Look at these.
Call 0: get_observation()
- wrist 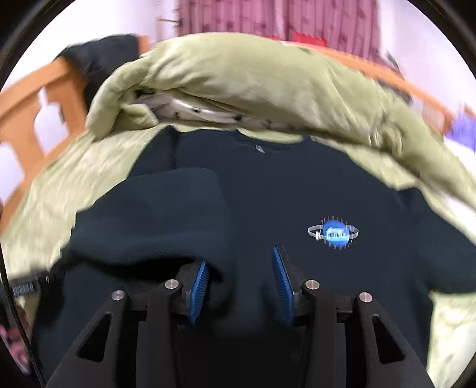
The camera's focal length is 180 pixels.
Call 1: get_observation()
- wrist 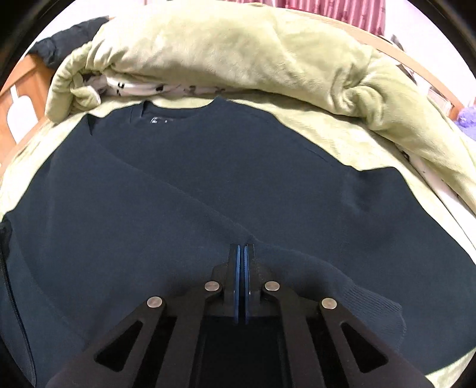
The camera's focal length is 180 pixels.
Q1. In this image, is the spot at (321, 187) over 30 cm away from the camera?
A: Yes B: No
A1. B

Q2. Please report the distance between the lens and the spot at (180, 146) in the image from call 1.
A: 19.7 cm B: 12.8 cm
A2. A

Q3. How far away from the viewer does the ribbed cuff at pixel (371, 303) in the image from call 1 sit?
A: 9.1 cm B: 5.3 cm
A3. A

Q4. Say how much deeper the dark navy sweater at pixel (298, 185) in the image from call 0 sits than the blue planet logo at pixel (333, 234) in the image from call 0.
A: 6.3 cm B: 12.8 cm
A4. A

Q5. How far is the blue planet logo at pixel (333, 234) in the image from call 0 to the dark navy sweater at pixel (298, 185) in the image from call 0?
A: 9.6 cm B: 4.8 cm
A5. A

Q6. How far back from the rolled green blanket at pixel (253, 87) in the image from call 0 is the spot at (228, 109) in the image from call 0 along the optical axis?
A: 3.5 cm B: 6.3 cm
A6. B

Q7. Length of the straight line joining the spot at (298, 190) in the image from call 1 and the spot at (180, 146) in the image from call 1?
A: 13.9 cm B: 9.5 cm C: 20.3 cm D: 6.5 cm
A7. A

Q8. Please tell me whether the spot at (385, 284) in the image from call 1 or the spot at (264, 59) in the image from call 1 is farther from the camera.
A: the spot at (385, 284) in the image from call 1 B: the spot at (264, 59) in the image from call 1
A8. B

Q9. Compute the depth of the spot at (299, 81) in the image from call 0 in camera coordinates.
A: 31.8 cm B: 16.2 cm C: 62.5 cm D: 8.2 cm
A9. A

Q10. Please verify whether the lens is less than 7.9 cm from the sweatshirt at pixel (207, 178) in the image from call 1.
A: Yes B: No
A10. B

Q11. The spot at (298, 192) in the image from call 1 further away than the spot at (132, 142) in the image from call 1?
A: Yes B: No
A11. B

